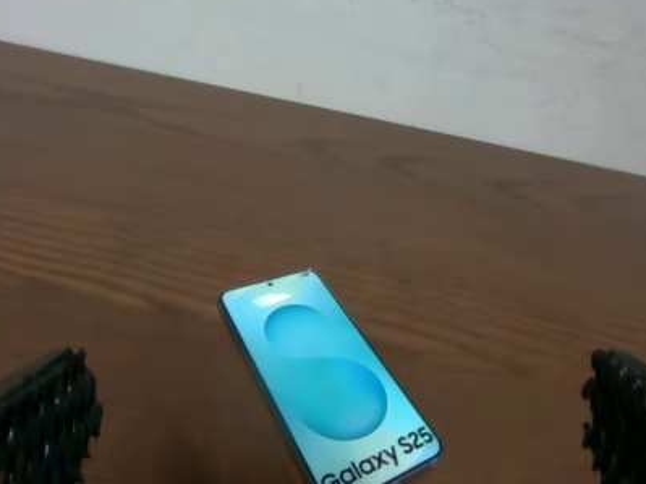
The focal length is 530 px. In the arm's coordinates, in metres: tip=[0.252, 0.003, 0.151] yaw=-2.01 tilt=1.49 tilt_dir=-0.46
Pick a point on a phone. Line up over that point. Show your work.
Phone: pixel (332, 397)
Going straight down, the gripper lands: below the picture
Offset right in the picture ≈ 0.024 m
Offset up in the picture ≈ 0.116 m
Picture right, in the arm's axes = (cos(yaw), sin(yaw)) = (cos(-2.01), sin(-2.01)) = (-0.425, -0.905)
Picture up, in the arm's axes = (-sin(yaw), cos(yaw)) = (0.905, -0.425)
Move = offset right × picture right + offset up × picture up = 0.024 × (-0.425, -0.905) + 0.116 × (0.905, -0.425) = (0.095, -0.071) m
Target = tip + move = (0.252, 0.003) + (0.095, -0.071) = (0.347, -0.068) m
Length of the move = √(0.095² + (-0.071)²) = 0.119 m
Already lined up (within 0.02 m)? 0.119 ≥ 0.02, so no
